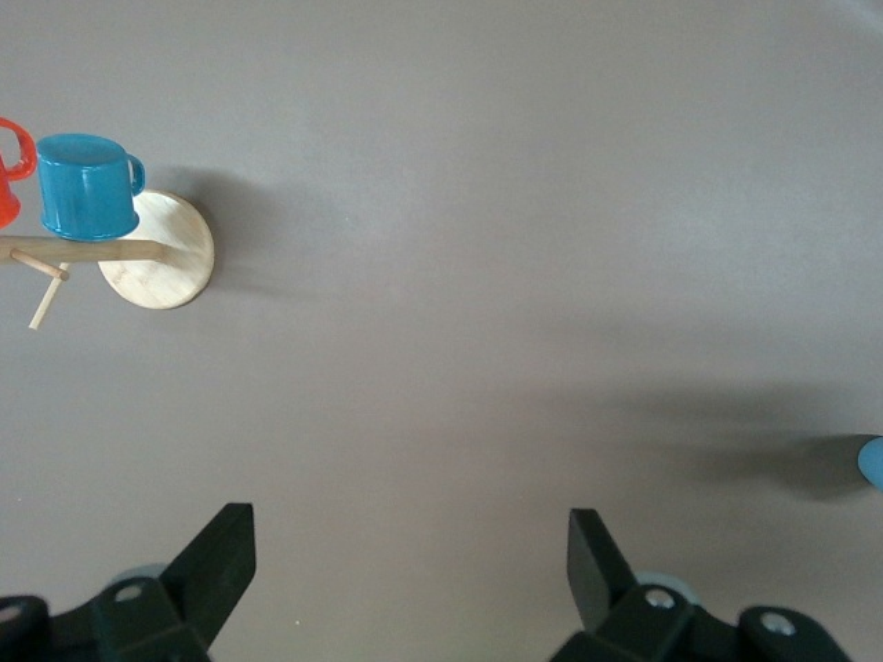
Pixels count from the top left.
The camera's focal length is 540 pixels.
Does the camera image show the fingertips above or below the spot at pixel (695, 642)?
In the camera image, the fingertips are above the spot at pixel (695, 642).
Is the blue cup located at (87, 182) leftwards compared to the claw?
yes
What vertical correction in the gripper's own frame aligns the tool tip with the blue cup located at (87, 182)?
Move the gripper 0.16 metres up.
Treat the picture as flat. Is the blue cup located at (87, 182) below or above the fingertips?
In the picture, the blue cup located at (87, 182) is above the fingertips.
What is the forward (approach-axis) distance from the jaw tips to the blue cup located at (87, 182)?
Close to 0.28 metres.
